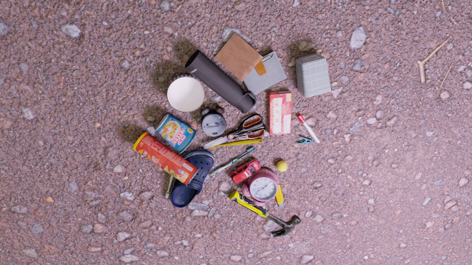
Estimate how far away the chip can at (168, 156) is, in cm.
110.0
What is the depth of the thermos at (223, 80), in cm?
104.7
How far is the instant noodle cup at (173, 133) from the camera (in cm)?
109.5
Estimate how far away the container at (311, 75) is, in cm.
107.6
